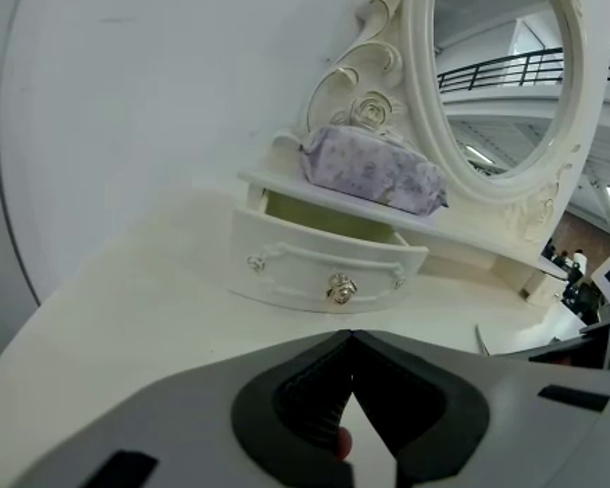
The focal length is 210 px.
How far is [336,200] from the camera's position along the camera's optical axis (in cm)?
18.4

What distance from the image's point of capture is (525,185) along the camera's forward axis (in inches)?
11.27

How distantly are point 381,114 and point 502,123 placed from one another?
4.362 metres

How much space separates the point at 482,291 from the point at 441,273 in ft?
0.305

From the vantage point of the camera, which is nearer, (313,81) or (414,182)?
(414,182)

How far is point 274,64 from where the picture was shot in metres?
0.250

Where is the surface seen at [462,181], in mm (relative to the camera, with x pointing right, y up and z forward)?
(266, 107, 287)

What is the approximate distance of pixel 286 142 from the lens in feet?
0.894

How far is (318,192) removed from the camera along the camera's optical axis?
18.4 cm

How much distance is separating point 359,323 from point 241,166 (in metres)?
0.287

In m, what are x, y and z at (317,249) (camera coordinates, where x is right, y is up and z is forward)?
(0.009, -0.004, 0.150)

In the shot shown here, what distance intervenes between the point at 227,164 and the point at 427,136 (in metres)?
0.315

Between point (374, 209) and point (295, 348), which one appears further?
point (374, 209)

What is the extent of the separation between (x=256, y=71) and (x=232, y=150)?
0.124 meters

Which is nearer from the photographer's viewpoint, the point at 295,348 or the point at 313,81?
the point at 295,348

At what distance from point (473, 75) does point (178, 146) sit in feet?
19.143

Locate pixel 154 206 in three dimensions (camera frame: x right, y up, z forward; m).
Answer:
(-0.276, 0.063, 0.355)

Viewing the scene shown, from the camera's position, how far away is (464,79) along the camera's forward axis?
3.145 meters

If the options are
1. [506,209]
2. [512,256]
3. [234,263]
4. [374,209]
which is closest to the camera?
[234,263]

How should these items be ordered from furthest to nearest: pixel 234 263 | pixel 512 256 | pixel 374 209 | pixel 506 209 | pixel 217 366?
1. pixel 506 209
2. pixel 512 256
3. pixel 374 209
4. pixel 234 263
5. pixel 217 366

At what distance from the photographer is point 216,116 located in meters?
0.287

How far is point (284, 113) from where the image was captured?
286 millimetres

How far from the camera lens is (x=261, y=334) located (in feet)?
0.502
